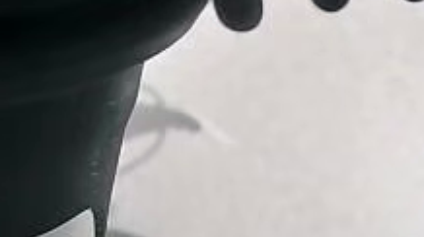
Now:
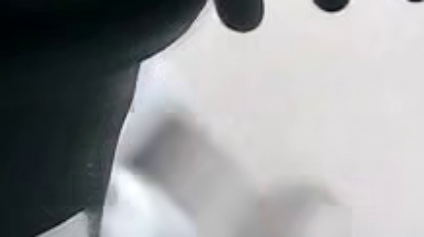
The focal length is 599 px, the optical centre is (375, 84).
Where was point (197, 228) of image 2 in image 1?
out of view
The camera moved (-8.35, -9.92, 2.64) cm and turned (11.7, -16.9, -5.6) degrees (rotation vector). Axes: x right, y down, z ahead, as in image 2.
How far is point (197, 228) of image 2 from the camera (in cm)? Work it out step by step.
In image 1: out of view, so can't triangulate
Depth by eye ≈ 63.4 cm
